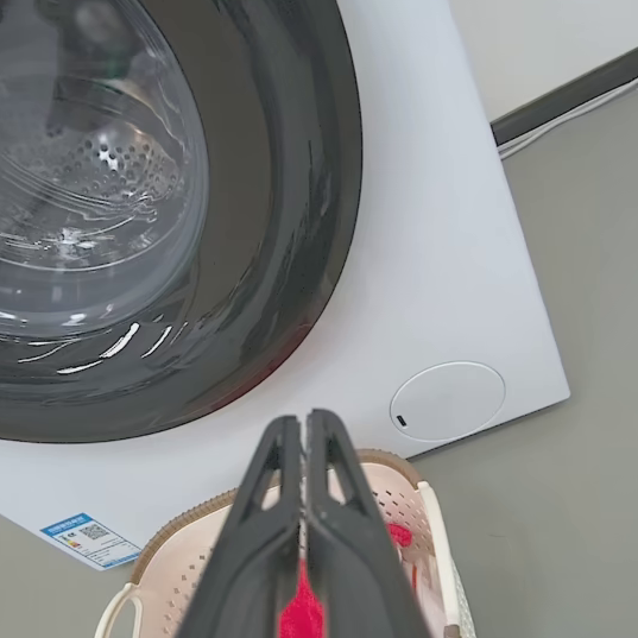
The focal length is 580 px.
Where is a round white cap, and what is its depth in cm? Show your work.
Pixel: (447, 399)
Opposite edges: (391, 420), (505, 383)
Size in the image = sqrt((505 - 391)^2 + (420 - 383)^2) = 120 px
True size: about 11.9 cm
Distance from the camera = focal length * true size / size in the image = 580 * 11.9 / 120 = 57.5 cm
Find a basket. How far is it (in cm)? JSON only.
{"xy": [164, 582], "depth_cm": 56.6}
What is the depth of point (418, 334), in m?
0.526
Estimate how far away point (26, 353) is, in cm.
48.9
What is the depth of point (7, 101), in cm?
39.3
